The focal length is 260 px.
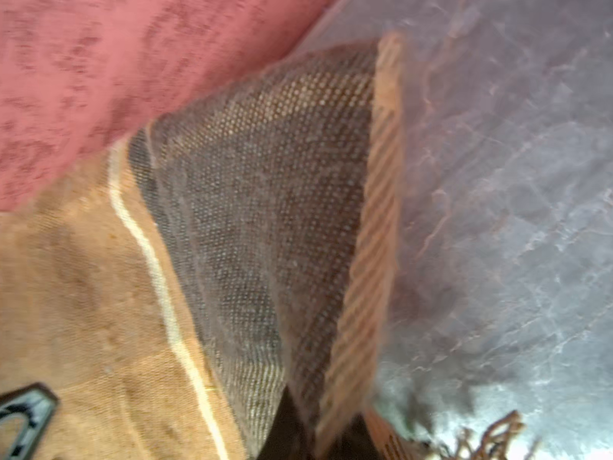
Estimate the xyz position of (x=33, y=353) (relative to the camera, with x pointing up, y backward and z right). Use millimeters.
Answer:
(-68, -158, -160)

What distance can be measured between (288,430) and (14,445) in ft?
0.641

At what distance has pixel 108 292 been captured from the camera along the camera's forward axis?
15.5 cm

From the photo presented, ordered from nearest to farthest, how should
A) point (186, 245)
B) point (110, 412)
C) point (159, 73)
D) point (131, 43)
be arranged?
point (186, 245) < point (110, 412) < point (131, 43) < point (159, 73)

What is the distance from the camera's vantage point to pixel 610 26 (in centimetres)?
18.1

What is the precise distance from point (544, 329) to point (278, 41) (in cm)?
43.7

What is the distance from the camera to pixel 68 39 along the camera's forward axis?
0.936 feet

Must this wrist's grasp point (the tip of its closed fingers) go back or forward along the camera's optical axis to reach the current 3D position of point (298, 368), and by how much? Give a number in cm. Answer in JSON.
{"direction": "back", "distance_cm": 2.1}

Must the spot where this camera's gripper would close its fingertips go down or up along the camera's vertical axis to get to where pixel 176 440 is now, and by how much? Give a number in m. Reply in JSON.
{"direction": "down", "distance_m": 0.071}

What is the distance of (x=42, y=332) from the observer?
157 mm

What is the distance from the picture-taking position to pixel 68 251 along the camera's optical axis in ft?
0.512

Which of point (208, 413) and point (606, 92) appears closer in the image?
point (208, 413)

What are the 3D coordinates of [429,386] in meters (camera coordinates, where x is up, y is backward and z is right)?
(-0.140, -0.243, 0.118)

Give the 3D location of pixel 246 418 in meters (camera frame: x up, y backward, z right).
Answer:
(-0.082, -0.122, -0.028)

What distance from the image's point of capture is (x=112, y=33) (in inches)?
11.61

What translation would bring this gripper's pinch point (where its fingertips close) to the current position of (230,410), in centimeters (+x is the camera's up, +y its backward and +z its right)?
(-3.4, -3.5, -4.2)

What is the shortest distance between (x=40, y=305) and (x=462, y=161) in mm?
327

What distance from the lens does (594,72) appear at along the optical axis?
0.606 feet

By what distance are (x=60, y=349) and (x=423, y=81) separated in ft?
1.150

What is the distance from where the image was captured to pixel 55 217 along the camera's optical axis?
15.2 centimetres

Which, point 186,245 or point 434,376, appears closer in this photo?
point 186,245

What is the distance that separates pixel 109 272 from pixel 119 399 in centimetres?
7.4

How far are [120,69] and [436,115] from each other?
1.242ft

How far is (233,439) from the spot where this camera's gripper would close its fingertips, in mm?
78

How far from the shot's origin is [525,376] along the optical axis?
7.93 inches

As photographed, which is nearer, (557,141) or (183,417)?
(183,417)

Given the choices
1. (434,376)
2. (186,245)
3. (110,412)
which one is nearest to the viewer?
(186,245)
